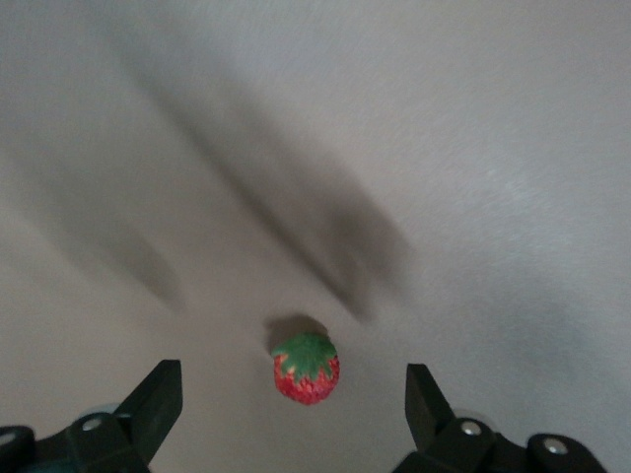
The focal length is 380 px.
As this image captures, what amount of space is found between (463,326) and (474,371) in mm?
26

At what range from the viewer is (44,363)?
0.209m

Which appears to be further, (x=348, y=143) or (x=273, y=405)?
(x=273, y=405)

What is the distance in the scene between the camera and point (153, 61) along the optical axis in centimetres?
15.4

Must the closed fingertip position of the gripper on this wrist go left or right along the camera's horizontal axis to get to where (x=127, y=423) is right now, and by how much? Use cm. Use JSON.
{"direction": "left", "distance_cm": 4.6}

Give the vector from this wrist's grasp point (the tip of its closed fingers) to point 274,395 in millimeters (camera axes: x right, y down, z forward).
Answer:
(-13, 20, 38)

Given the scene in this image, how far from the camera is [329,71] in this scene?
0.150m

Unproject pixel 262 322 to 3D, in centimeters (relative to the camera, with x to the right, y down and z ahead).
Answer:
(-2.8, 4.0, 18.9)

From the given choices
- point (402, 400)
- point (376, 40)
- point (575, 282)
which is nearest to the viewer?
point (376, 40)

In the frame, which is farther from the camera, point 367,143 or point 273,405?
point 273,405

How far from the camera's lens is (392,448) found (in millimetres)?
207

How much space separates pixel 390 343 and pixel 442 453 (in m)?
0.096

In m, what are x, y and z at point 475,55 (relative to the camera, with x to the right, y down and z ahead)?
(0.060, -0.070, 0.144)

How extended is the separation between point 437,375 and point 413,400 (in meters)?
0.059

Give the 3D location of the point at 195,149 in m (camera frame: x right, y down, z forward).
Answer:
(-0.053, -0.039, 0.164)

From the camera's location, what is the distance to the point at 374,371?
0.192 metres

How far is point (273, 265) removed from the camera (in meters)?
0.178

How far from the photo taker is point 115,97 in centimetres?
16.0

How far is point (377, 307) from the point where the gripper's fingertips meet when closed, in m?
0.051

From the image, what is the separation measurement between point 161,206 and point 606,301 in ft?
0.674

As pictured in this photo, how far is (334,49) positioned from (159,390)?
0.459 ft

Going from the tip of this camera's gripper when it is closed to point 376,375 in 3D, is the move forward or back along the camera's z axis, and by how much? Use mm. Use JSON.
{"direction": "forward", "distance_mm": 29}

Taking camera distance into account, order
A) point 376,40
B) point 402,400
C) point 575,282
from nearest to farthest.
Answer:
1. point 376,40
2. point 575,282
3. point 402,400

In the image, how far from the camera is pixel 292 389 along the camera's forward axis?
175mm

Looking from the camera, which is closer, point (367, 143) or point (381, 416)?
point (367, 143)

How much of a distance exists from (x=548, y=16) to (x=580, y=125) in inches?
1.67

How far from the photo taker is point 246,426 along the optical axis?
0.211 meters
